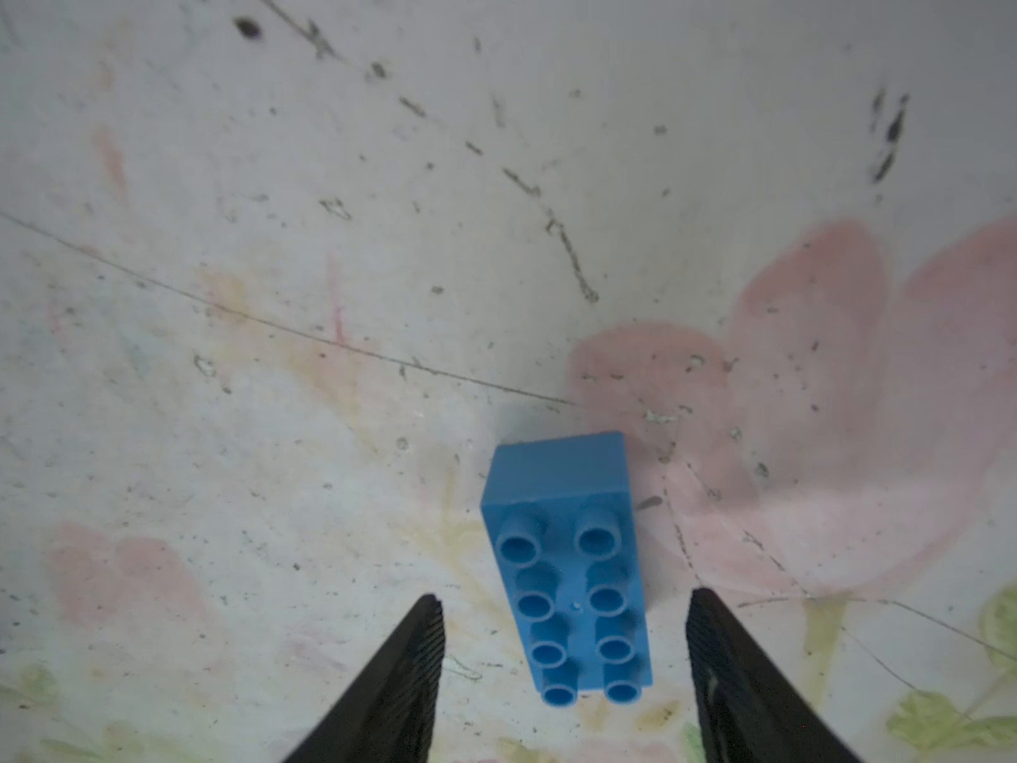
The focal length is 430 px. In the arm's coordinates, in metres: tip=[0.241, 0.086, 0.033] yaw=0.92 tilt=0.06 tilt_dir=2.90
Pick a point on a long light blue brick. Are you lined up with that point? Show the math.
Long light blue brick: at (569, 568)
Going straight down, the gripper lands at: (564, 604)
Error right in the picture ~ 0.001 m
Error up in the picture ~ 0.011 m
Picture right, in the arm's axes = (cos(yaw), sin(yaw)) = (cos(0.92), sin(0.92)) = (0.606, 0.796)
Picture up, in the arm's axes = (-sin(yaw), cos(yaw)) = (-0.796, 0.606)
Move = error right * picture right + error up * picture up = 0.001 * (0.606, 0.796) + 0.011 * (-0.796, 0.606) = (-0.008, 0.007) m
Target = tip + move = (0.241, 0.086) + (-0.008, 0.007) = (0.233, 0.093) m
Length of the move = sqrt((-0.008)**2 + 0.007**2) = 0.011 m
Lined up (within 0.02 m)? 0.011 < 0.02, so yes
